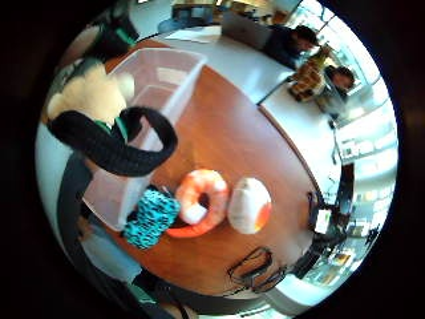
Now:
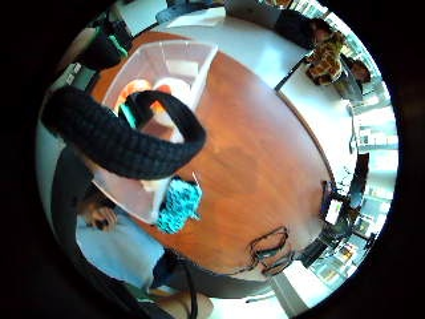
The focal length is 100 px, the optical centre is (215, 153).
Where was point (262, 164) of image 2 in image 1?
[244, 175]
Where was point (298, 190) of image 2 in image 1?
[283, 203]
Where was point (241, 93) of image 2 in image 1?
[224, 106]
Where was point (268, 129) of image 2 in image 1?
[250, 141]
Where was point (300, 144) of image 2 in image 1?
[282, 156]
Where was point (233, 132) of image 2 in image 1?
[214, 142]
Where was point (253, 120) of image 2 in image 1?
[235, 131]
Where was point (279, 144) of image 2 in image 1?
[261, 156]
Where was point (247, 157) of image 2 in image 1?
[229, 168]
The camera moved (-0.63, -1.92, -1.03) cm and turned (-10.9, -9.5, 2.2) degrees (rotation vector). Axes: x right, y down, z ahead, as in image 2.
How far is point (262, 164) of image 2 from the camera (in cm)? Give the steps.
Match in image 1: (244, 175)
Lens distortion: small
With the camera's turn undone = (244, 175) rotated by (10.9, 9.5, -2.2) degrees = (263, 155)
Shift in y = 155 - 164 = -9 px, too small to triangulate
Depth by eye ≈ 23.1 cm
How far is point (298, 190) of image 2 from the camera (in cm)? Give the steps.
Match in image 1: (283, 203)
Lens distortion: too large to triangulate
Depth by eye ≈ 24.2 cm
